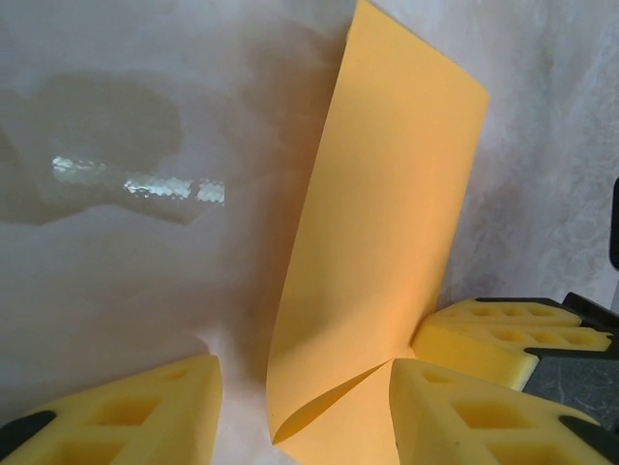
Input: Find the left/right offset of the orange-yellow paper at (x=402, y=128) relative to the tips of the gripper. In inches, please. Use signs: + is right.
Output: 1.2
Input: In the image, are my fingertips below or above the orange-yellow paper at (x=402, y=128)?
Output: below
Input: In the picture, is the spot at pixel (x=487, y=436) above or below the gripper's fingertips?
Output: below
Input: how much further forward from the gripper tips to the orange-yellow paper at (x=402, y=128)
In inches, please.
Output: 2.0
